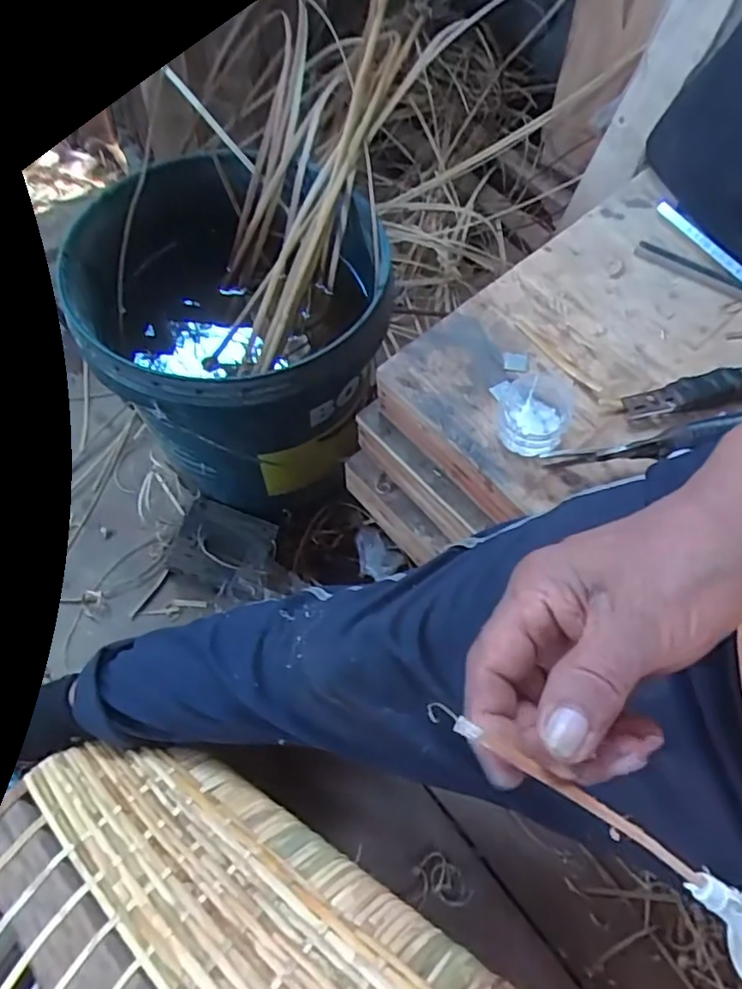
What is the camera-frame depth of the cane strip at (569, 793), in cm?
20.6
